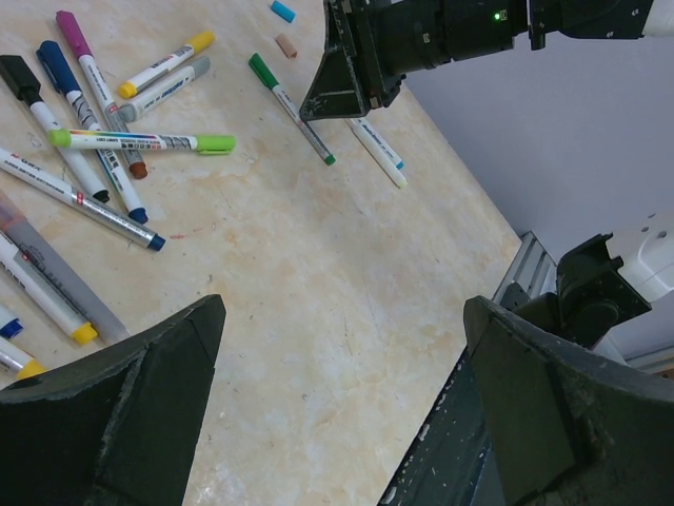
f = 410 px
- how much do we shift the wrist sideways to center the fingers on the green-capped pen at (260, 69)
A rough figure will do. Don't use digits.
- nine centimetres to the left
- the depth at the green-capped pen at (260, 69)? A rough figure will do. Don't use digits.
- forty-two centimetres
- What is the distance that the fingertips are from the lime-capped pen at (76, 139)? A rough figure will do. Don't use digits.
- nineteen centimetres
- Tell me the sideways offset of the blue cap at (50, 55) relative to the end effector. A rough figure will do. Don't use digits.
- nineteen centimetres to the left
- How far is the blue cap at (50, 55) in front of your fingers, counting only the gripper's forward direction? A rough figure will do. Don't use digits.
- nineteen centimetres
